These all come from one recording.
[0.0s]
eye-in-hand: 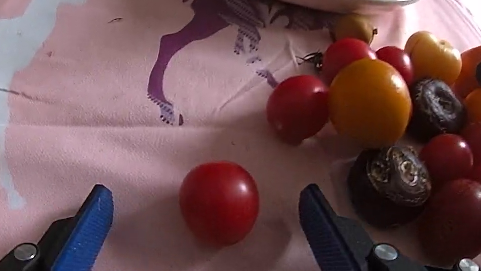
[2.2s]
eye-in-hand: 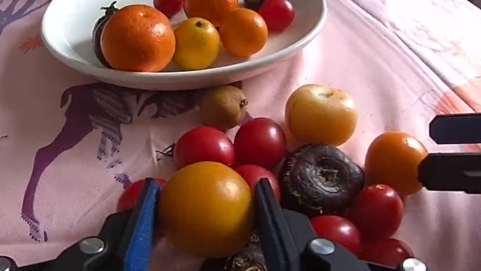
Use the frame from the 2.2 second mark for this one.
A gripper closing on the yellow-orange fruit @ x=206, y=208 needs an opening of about 1.3 inches.
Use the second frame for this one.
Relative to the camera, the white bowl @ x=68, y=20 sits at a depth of 10.5 inches.
